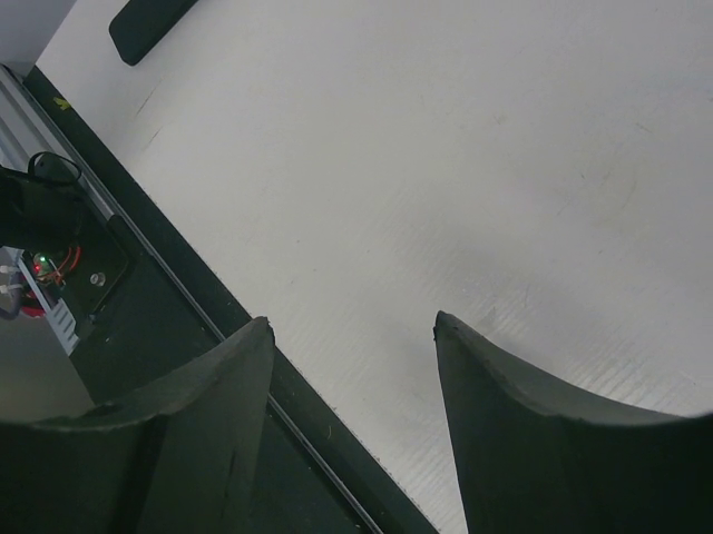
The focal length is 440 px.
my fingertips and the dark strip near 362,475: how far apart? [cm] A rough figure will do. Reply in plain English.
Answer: The Euclidean distance from the gripper fingertips to the dark strip near 362,475 is 18cm.
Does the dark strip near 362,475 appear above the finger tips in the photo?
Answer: No.
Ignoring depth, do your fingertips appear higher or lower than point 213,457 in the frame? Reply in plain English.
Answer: The fingertips are higher in the frame.
